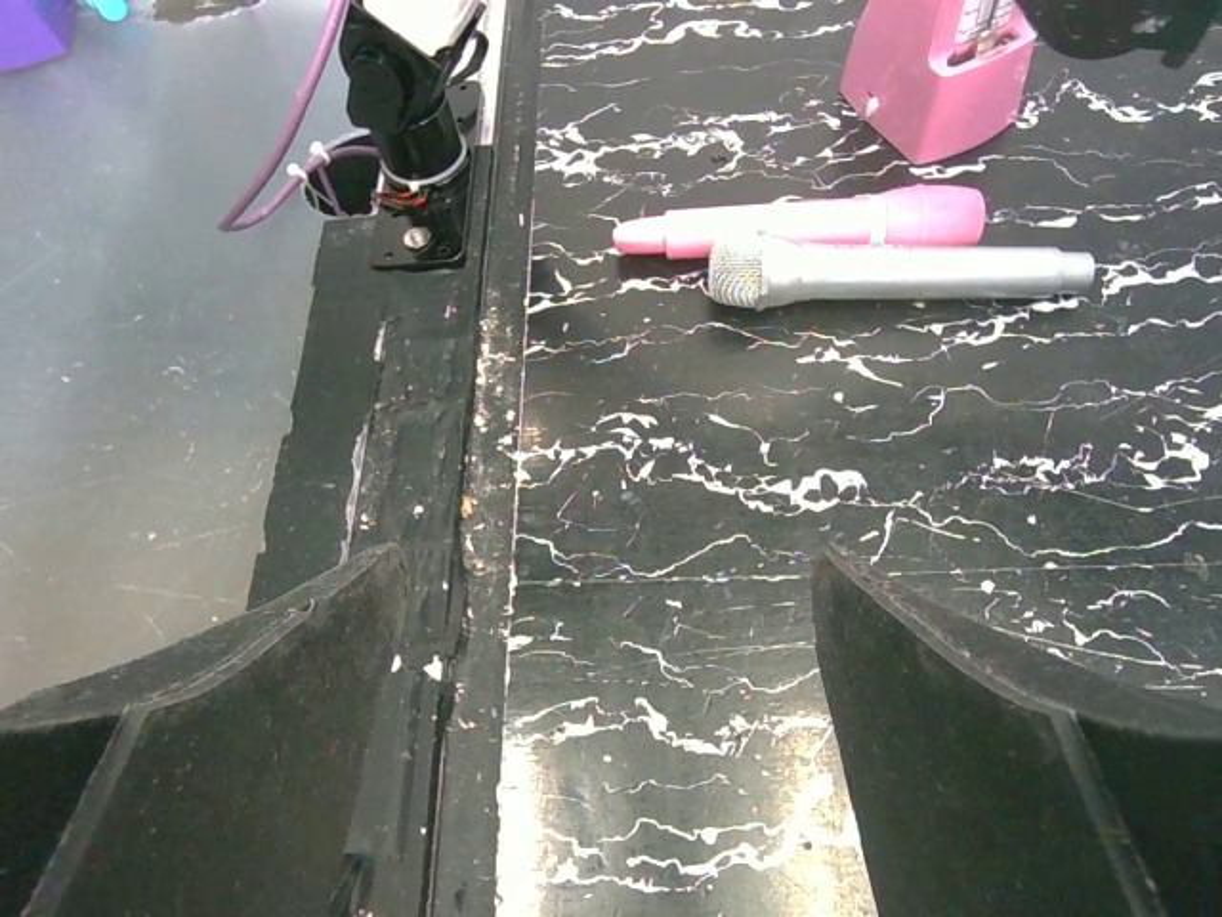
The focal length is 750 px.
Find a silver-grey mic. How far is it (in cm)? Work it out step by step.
Location: (757, 272)
Opposite edges: (709, 271), (1095, 271)
Size in pixels = 1095 − 709 = 386 px
Physical size ≈ 23.6 cm
Depth = focal length × physical size / size in pixels = 750 × 23.6 / 386 = 45.9 cm
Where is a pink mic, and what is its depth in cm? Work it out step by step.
Location: (923, 214)
Opposite edges: (615, 231), (987, 213)
Size in pixels = √((987 − 615)² + (231 − 213)²) = 372 px
Physical size ≈ 23.6 cm
Depth = focal length × physical size / size in pixels = 750 × 23.6 / 372 = 47.6 cm
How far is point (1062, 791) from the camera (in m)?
0.07
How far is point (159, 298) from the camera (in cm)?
54.8
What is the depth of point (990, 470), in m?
0.42
